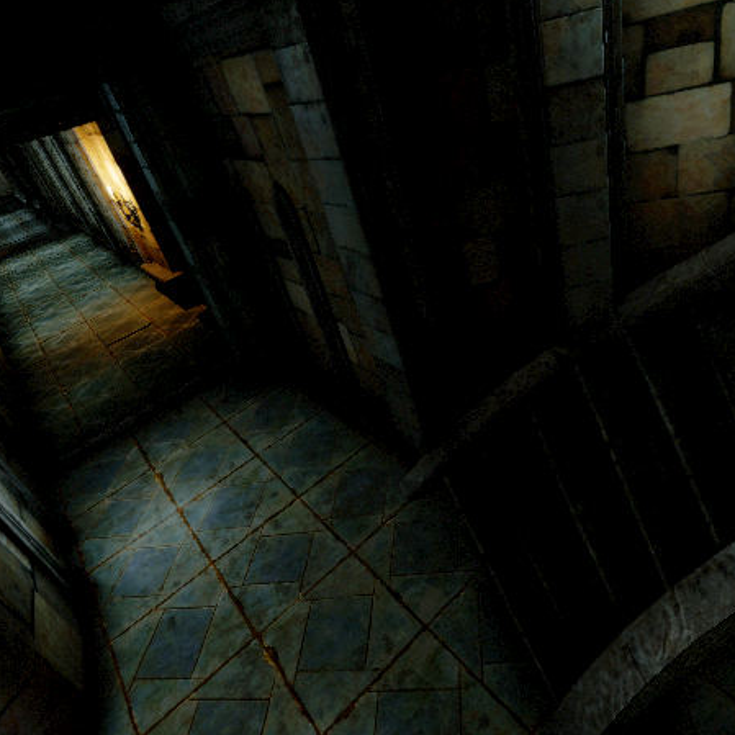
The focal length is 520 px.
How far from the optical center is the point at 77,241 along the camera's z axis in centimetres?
1764

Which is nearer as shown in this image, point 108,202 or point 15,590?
point 15,590

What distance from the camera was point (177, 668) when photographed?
14.0 feet

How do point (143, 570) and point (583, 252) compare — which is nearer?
point (583, 252)

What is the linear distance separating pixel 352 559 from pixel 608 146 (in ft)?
12.3

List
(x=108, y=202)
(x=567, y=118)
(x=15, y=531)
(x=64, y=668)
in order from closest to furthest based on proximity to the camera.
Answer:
(x=567, y=118), (x=64, y=668), (x=15, y=531), (x=108, y=202)

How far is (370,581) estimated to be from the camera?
14.2 feet

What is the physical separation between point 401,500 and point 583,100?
11.7 feet

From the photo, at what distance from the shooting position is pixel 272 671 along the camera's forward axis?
4007 mm

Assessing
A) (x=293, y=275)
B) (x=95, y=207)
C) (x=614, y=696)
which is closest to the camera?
(x=614, y=696)

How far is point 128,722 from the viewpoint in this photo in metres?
4.04

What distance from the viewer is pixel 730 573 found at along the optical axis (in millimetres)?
2315

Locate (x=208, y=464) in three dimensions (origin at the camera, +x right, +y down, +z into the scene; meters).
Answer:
(-1.77, 1.06, 6.15)

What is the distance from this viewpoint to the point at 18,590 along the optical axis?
12.9 ft

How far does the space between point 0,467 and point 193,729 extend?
3.10 metres

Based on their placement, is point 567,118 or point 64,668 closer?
point 567,118

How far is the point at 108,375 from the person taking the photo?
887 centimetres

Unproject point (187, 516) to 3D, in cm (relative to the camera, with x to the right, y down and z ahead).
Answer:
(-180, 148, 556)

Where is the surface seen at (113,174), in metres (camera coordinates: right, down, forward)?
(-4.70, -3.64, 9.83)

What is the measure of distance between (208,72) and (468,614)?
16.6 ft

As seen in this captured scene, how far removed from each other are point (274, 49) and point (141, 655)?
4.63m

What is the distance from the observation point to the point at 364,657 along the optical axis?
3.88 m

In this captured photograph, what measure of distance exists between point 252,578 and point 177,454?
2.30 m
